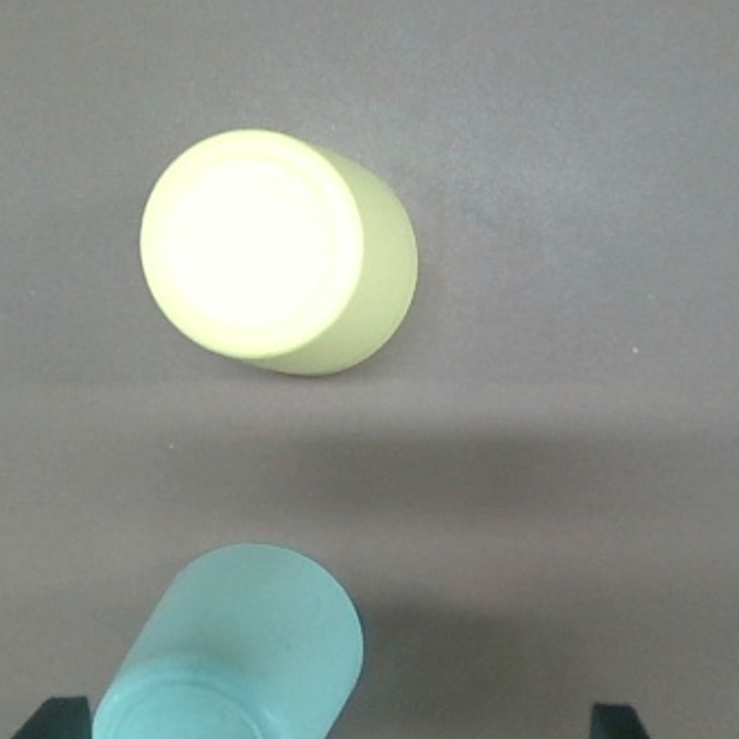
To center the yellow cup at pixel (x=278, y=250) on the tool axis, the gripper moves 2.0 centimeters left and 9.5 centimeters up.
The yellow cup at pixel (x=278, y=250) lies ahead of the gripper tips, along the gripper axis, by 5.7 centimeters.
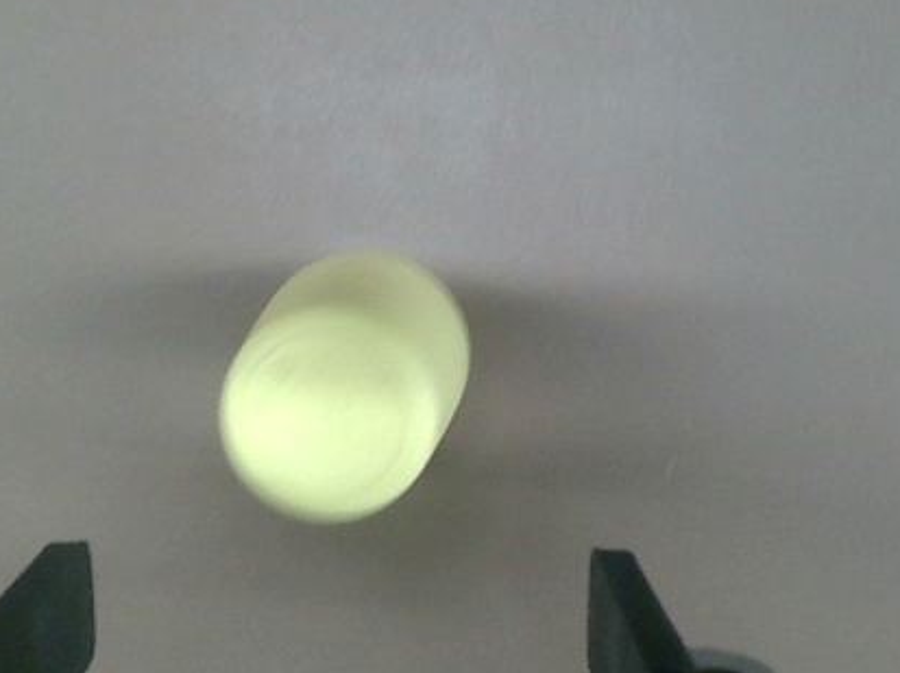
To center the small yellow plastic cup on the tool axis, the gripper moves 0.3 centimeters left and 2.2 centimeters up.
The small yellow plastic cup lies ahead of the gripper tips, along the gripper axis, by 5.6 centimeters.
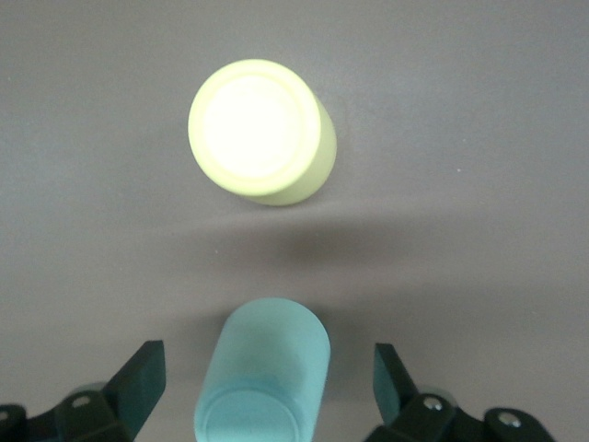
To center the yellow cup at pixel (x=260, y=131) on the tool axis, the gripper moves 0.4 centimeters left and 9.9 centimeters up.
